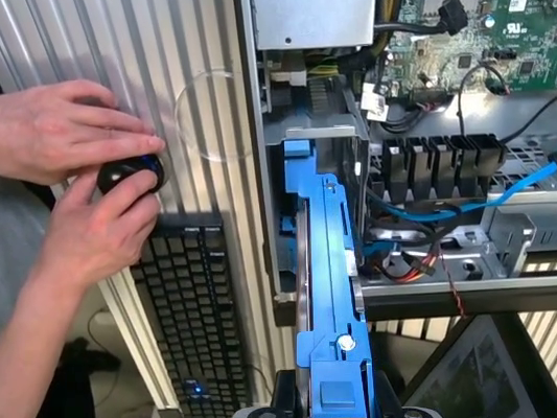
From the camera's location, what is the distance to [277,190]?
1.130ft

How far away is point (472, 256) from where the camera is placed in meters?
0.358

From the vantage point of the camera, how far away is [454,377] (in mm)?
460

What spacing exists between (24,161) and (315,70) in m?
0.269

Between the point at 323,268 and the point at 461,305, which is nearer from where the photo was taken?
the point at 323,268

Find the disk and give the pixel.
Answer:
[326, 284]

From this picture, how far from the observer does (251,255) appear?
0.534 metres

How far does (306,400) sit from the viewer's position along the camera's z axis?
0.114 metres

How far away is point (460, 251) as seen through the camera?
0.365 meters

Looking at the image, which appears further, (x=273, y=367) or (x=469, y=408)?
(x=273, y=367)

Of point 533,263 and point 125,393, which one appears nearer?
point 533,263

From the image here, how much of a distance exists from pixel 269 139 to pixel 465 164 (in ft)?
0.593

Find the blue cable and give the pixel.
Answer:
(530,181)

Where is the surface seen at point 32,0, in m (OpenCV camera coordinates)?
(-0.215, -0.182, 0.377)

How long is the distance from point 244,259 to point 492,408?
32.5 cm

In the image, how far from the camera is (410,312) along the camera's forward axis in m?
0.336

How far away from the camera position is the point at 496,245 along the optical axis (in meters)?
0.359

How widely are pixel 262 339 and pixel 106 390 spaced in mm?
1935

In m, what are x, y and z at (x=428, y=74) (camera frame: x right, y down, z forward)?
(0.139, -0.124, 0.377)
